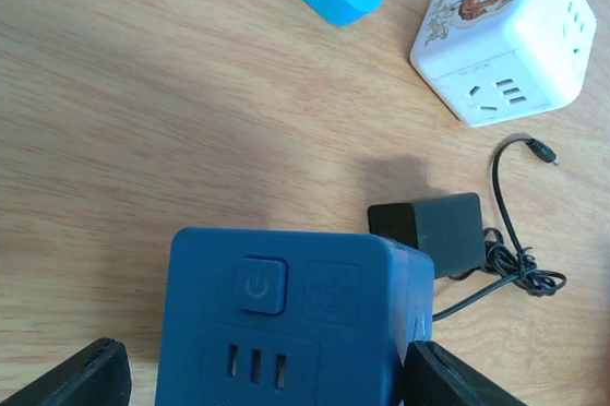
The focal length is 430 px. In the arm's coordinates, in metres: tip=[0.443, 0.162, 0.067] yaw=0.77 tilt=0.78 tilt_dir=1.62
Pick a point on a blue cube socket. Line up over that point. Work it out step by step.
Blue cube socket: at (288, 336)
Spot straight below the gripper: (265, 364)
Error right in the image: about -0.002 m
Error up in the image: about 0.008 m
Image right, in the arm's axes = (cos(yaw), sin(yaw)) = (cos(0.77), sin(0.77)) = (0.718, 0.696)
Image up, in the arm's axes = (-sin(yaw), cos(yaw)) = (-0.696, 0.718)
Move = error right * image right + error up * image up = -0.002 * (0.718, 0.696) + 0.008 * (-0.696, 0.718) = (-0.007, 0.004) m
New position = tip + move = (0.443, 0.162) + (-0.007, 0.004) = (0.436, 0.166) m
Length of the move = sqrt((-0.007)^2 + 0.004^2) = 0.008 m
Lined up before moving (within 0.02 m)? 0.008 < 0.02, so yes
